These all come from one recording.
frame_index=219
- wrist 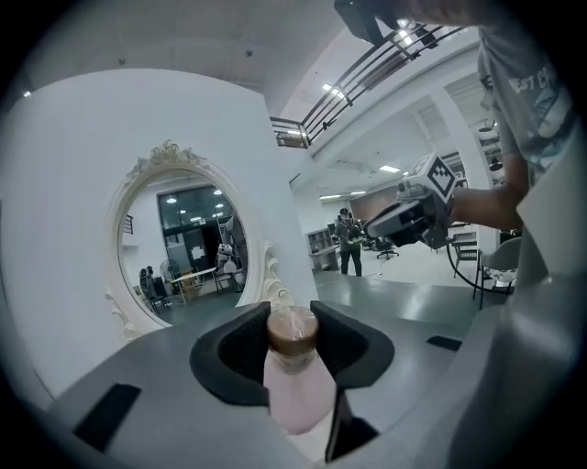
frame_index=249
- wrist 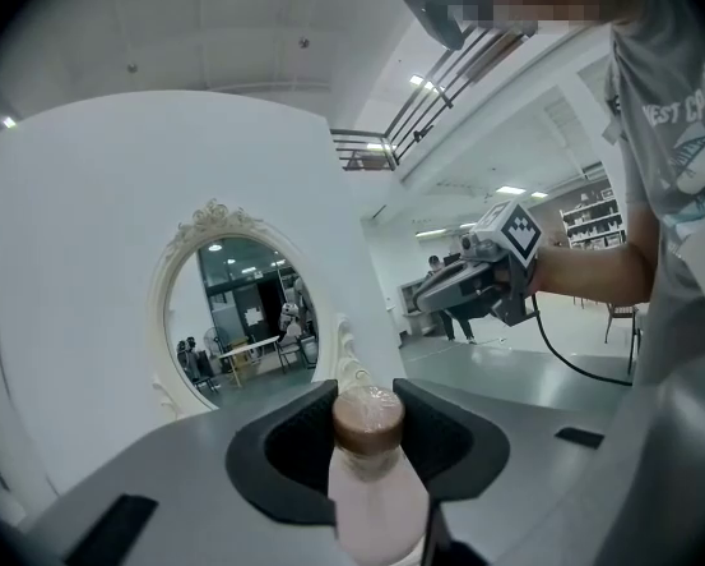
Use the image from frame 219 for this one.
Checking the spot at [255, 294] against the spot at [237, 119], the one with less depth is the spot at [255, 294].
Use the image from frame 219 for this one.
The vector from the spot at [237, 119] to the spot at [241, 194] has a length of 39.3 cm.
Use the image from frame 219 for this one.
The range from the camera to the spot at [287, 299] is 49.9 cm.
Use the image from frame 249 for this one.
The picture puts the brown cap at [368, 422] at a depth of 8.0 cm.
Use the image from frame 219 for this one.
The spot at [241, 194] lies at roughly 45.4 cm from the camera.
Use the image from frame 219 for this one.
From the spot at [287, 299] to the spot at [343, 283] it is 253.5 cm.
